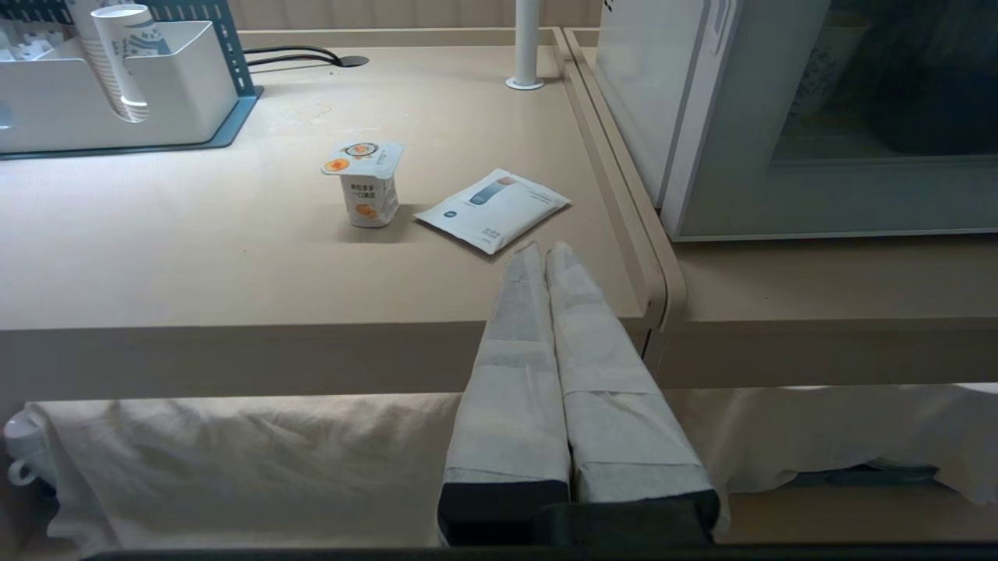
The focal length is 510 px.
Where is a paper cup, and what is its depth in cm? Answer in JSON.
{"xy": [126, 24], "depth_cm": 52.7}
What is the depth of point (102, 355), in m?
0.404
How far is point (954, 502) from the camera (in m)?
0.781
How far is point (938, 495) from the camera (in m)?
0.787
